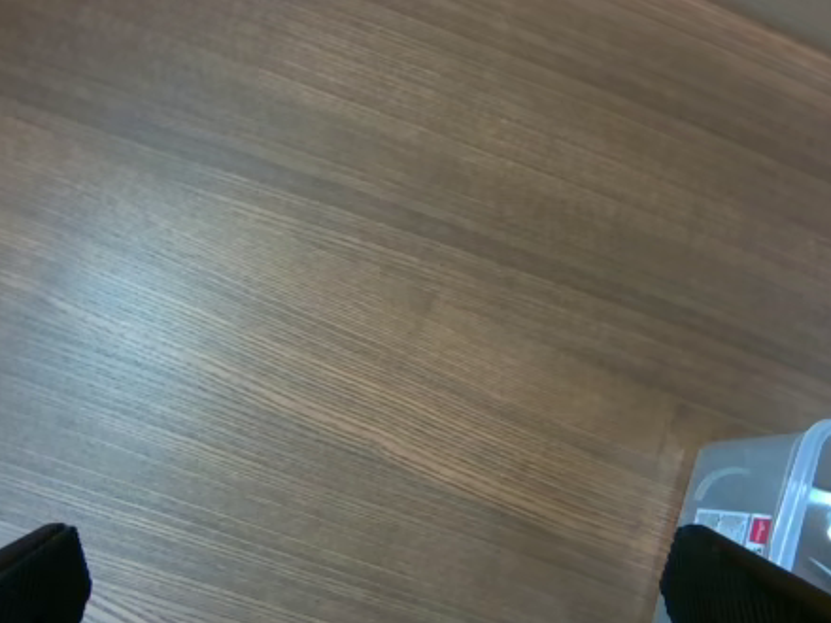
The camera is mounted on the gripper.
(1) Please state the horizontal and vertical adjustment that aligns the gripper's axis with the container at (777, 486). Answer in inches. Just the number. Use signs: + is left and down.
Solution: [-7.2, 4.5]
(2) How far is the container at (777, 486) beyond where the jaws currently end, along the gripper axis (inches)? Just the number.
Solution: 6.0
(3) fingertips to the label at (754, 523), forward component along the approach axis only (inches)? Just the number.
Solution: 5.9
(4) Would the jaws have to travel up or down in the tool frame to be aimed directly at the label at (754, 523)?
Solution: down
